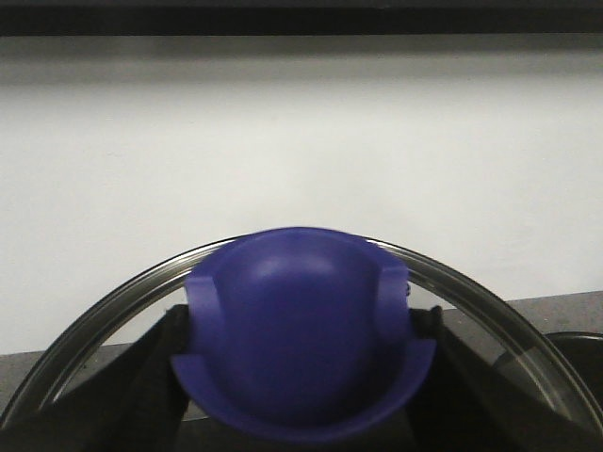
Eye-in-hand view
Estimate how far from the lens the point at 34,336 is.
a) 90 centimeters
b) 45 centimeters
c) 23 centimeters
d) 177 centimeters
b
Which of these is closer to the viewer: the point at 301,356 or the point at 570,266?
a) the point at 570,266
b) the point at 301,356
b
What's the distance to the point at 15,222 from the camera position?
a) 39 centimeters
b) 9 centimeters
c) 19 centimeters
a
How much distance separates the camera from the point at 13,365?
a) 71 centimeters
b) 115 centimeters
c) 27 centimeters
d) 44 centimeters
d
Depth of the point at 129,297 from the viewer?
a) 18 centimeters
b) 10 centimeters
a
From the camera, how far is the point at 252,286?
a) 4 centimeters
b) 12 centimeters
c) 7 centimeters
d) 20 centimeters
b
